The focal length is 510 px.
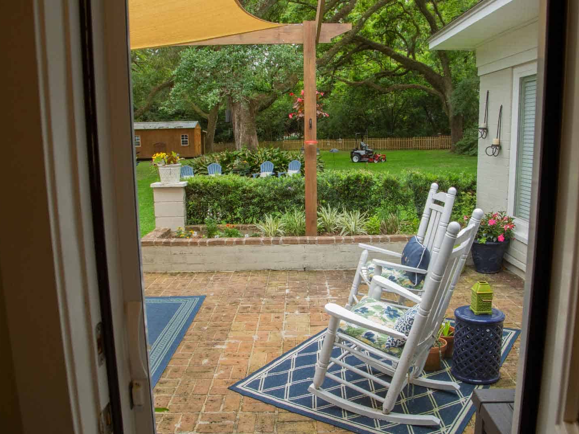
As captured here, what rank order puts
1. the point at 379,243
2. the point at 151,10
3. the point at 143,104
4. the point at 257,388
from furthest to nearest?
the point at 143,104 → the point at 379,243 → the point at 151,10 → the point at 257,388

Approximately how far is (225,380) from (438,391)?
53.3 inches

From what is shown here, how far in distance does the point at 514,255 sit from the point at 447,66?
56.1 feet

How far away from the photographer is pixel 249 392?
3.17 metres

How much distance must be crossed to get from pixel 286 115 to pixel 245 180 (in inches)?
646

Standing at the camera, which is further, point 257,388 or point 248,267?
point 248,267

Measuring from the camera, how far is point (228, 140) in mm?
24513

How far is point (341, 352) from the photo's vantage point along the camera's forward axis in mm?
3763

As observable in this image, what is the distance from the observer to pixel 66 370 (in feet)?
2.81

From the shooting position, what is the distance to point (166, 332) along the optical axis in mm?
4204

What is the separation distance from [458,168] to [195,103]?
11.8 m

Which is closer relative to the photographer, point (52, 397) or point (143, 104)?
point (52, 397)

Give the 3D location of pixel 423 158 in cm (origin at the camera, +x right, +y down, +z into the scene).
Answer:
(527, -227, 1975)

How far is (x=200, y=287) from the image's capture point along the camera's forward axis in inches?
212

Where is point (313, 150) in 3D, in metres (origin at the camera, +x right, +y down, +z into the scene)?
(0.29, -0.77, 5.97)

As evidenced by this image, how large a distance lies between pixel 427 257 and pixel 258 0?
490 inches

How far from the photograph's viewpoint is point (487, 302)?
3080 mm

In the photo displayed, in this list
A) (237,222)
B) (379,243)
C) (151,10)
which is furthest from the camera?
(237,222)

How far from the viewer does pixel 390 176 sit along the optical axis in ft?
22.7

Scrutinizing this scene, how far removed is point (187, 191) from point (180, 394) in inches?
160

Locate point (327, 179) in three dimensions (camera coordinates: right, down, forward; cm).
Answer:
(52, -51, 692)

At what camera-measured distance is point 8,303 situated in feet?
2.73

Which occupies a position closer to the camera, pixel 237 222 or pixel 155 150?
pixel 237 222
